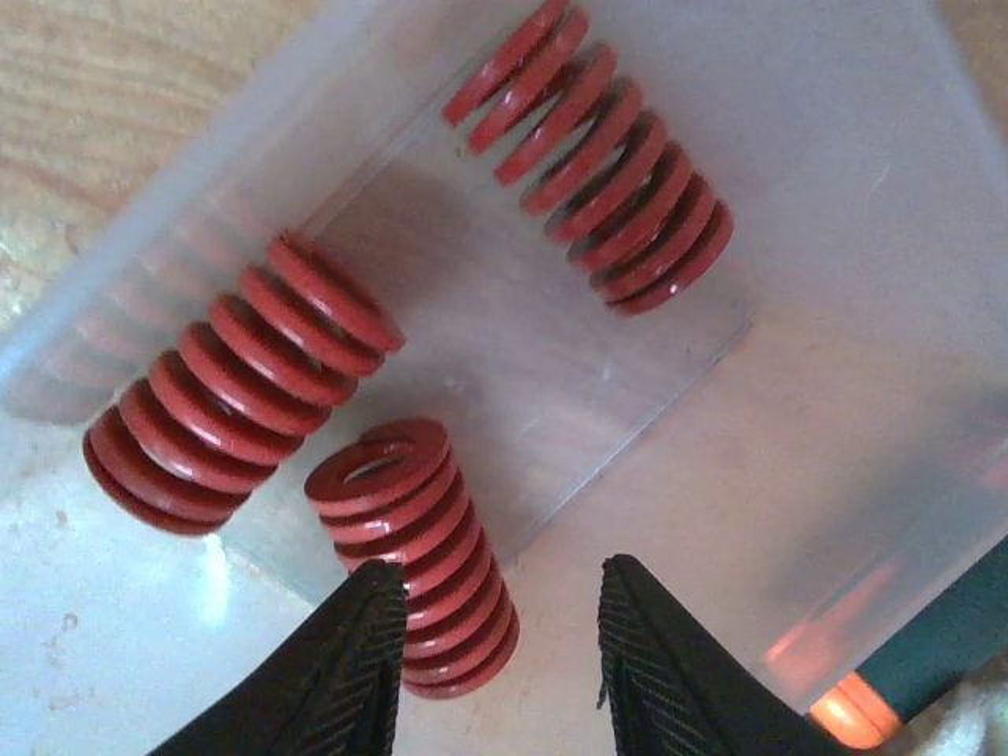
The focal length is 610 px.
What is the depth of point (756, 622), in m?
0.182
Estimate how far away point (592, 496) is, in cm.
15.5
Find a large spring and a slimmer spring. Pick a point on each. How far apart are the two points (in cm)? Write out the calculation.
Large spring: pixel (237, 386), depth ≈ 9.8 cm
Slimmer spring: pixel (413, 528), depth ≈ 11.3 cm
Offset in the image plane ≈ 3.7 cm
Depth offset = 11.3 − 9.8 = 1.5 cm
Distance = √(offset in the image plane² + depth offset²) = √(3.7² + 1.5²) = 4.0 cm
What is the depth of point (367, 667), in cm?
7.4
